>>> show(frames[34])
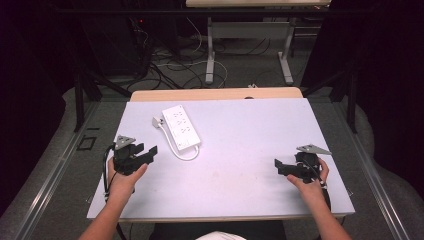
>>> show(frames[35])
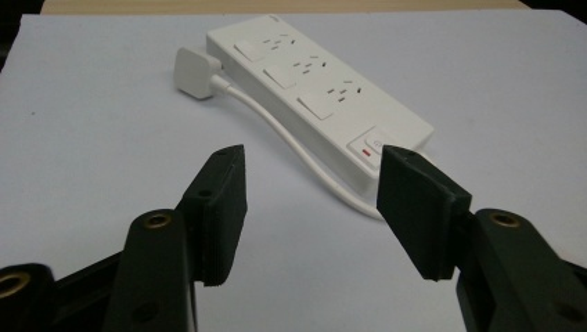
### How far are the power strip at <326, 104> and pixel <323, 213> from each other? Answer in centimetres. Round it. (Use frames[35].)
9 centimeters

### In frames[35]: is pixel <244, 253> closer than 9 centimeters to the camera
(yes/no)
no

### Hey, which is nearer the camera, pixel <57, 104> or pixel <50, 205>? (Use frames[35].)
pixel <50, 205>

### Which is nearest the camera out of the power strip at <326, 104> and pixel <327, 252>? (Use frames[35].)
pixel <327, 252>

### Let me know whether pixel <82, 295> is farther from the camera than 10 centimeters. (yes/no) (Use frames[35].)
no

